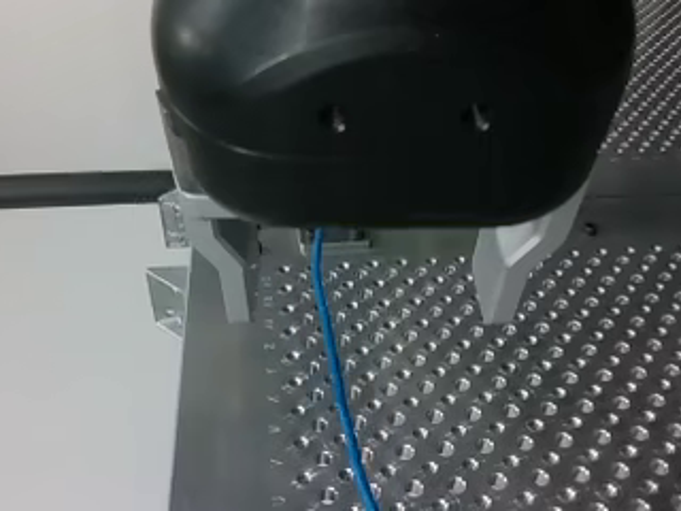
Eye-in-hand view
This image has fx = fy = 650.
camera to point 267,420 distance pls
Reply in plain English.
32.6 cm.
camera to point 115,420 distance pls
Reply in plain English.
36.5 cm.
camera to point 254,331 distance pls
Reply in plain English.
37.9 cm.
